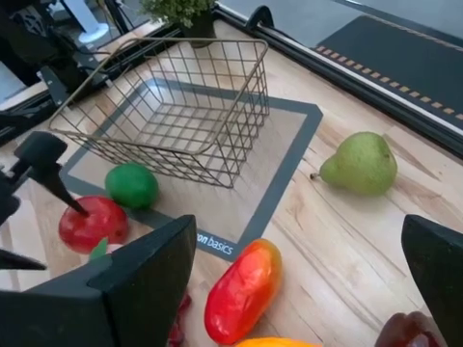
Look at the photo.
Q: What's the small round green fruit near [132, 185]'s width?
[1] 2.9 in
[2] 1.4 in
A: [1]
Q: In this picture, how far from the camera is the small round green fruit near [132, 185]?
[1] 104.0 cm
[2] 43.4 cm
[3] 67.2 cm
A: [2]
